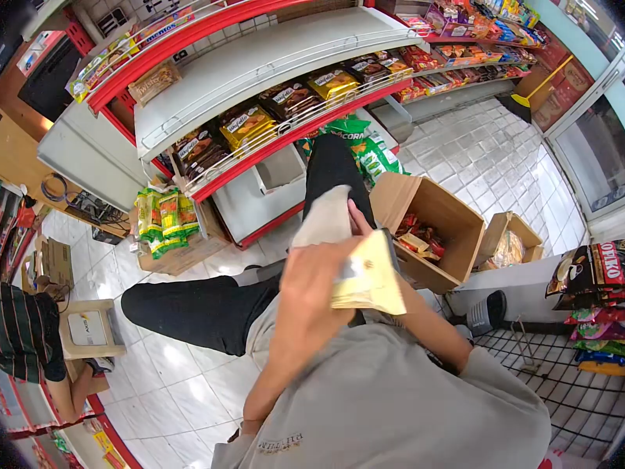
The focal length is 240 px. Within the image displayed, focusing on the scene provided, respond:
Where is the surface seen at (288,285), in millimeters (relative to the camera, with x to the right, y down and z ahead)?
(-25, 53, 247)

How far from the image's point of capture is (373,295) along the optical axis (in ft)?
0.704

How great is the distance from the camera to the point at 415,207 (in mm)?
986

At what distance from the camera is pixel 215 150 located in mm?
580

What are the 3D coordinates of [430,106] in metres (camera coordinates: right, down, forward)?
(0.810, -0.883, 1.341)

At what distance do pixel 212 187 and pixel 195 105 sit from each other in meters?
0.280

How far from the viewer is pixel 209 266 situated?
116.9 centimetres

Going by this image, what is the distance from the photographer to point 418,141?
138.0 cm

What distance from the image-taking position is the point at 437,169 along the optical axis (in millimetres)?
1321

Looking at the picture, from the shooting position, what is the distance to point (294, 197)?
1.014 metres

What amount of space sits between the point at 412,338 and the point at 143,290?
28.00 inches

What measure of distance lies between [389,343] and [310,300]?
0.829 feet

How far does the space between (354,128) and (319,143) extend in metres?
0.180

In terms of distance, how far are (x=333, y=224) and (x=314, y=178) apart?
35.4 centimetres

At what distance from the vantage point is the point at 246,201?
1.036 m

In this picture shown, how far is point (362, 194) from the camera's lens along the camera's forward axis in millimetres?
665

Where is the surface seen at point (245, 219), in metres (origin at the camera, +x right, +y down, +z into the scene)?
(-0.297, -0.064, 1.030)
